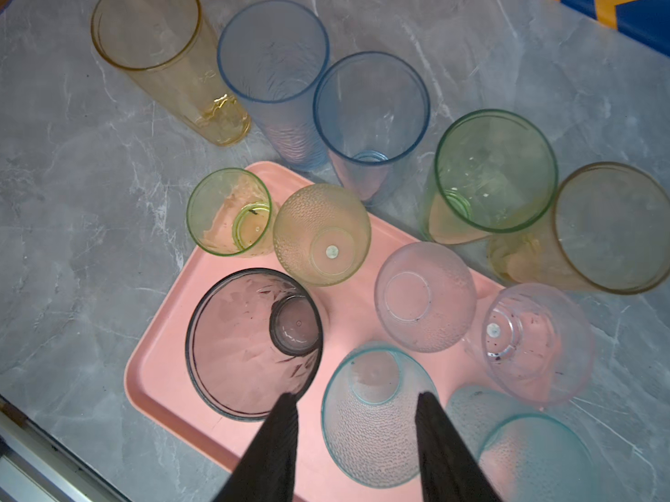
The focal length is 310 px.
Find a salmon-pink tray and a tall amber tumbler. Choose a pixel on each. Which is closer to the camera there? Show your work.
Salmon-pink tray: pixel (157, 385), depth ≈ 31.2 cm
Tall amber tumbler: pixel (155, 38), depth ≈ 27.5 cm
Compare the depths: 27.5 < 31.2
Answer: tall amber tumbler
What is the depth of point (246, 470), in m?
0.066
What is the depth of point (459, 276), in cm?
23.2
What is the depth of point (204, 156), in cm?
36.0
